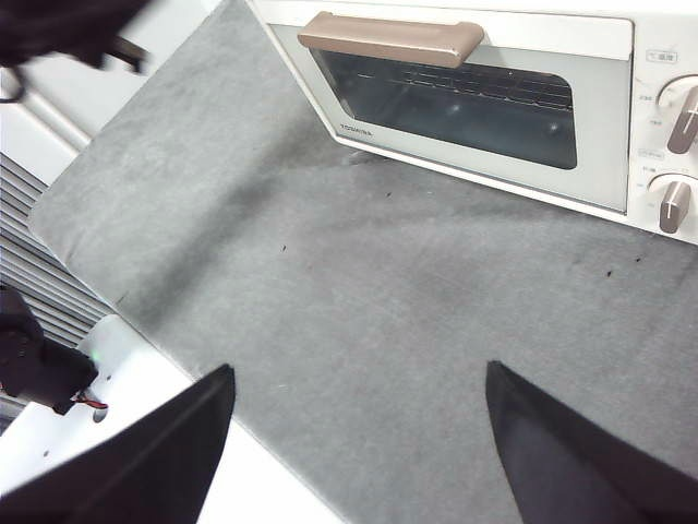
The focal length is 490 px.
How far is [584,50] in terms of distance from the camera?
25.6 centimetres

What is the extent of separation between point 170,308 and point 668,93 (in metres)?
0.482

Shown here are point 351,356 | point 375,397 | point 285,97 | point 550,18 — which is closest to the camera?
point 550,18

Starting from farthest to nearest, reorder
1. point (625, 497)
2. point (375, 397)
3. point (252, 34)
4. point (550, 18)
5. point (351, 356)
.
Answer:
point (252, 34)
point (351, 356)
point (375, 397)
point (550, 18)
point (625, 497)

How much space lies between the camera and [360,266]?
46.5 centimetres

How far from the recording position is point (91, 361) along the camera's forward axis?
53.3 centimetres

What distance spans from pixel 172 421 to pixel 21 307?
45.4 centimetres

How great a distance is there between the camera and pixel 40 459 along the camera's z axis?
1.642 ft

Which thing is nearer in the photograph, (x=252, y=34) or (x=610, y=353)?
(x=610, y=353)

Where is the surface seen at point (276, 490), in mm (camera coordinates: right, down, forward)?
(-64, 181, 389)

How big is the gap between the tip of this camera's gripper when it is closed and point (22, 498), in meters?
0.073

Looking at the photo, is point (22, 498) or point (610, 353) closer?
point (22, 498)

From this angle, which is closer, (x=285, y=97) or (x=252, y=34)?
(x=285, y=97)

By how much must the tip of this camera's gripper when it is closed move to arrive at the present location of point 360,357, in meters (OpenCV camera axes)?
(0.001, 0.053, 0.295)

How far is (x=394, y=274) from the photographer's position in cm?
44.6

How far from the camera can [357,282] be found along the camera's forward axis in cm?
45.8

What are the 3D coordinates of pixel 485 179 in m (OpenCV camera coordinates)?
(0.112, -0.071, 0.429)

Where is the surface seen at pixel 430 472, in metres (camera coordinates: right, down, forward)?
(0.052, 0.151, 0.351)

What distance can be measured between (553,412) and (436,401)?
293mm

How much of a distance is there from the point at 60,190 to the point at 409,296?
2.033 ft

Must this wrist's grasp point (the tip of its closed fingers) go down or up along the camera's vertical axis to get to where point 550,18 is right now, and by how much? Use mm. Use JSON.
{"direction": "up", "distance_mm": 153}

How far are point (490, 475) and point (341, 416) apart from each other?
12.2 centimetres

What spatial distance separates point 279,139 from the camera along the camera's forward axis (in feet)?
2.007

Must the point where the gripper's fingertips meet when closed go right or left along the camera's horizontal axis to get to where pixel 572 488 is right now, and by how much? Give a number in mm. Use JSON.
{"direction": "right", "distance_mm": 34}

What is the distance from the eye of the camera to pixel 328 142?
1.874 ft

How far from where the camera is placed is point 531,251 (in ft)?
1.327

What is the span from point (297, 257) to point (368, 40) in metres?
0.238
